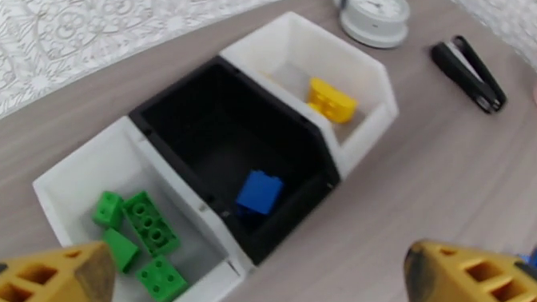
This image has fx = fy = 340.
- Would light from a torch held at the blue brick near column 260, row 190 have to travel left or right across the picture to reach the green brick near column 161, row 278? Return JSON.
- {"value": "left"}
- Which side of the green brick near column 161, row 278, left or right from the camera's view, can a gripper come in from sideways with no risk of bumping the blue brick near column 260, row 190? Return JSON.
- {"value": "left"}
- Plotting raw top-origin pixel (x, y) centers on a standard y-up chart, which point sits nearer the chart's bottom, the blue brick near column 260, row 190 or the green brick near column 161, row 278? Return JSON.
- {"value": "the blue brick"}
